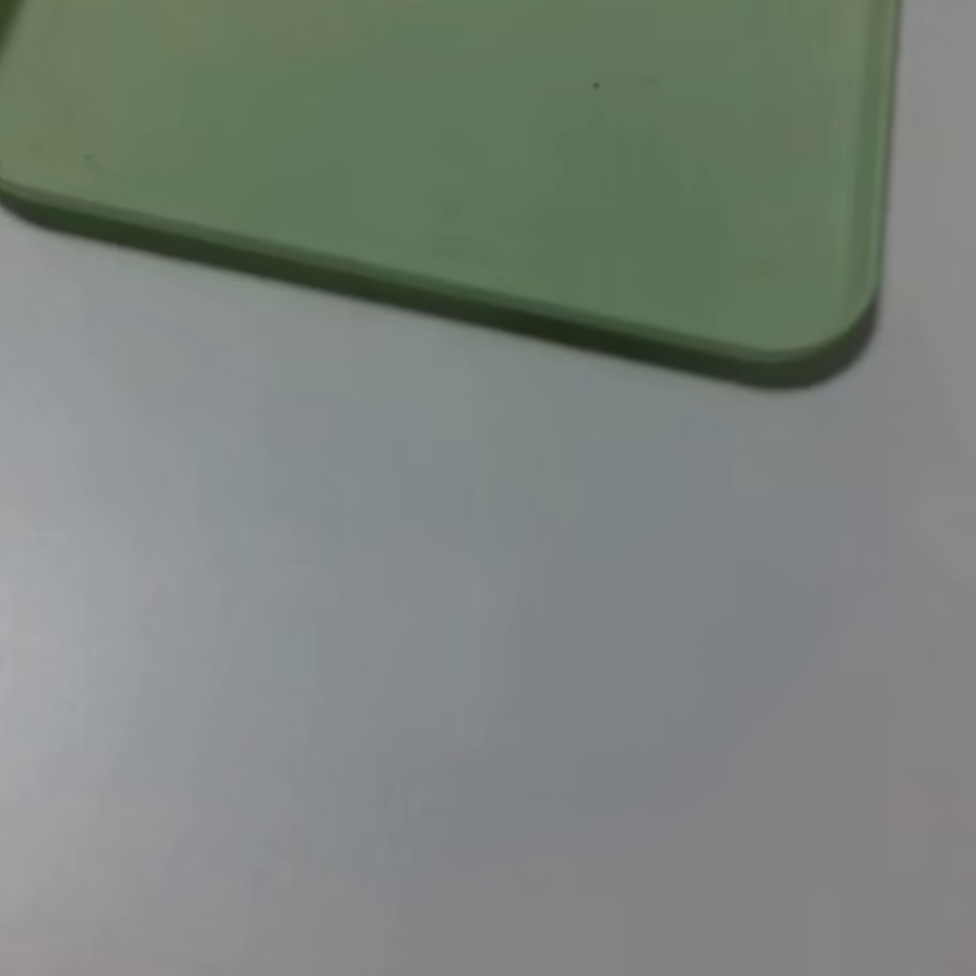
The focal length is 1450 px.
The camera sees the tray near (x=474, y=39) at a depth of 458 millimeters.
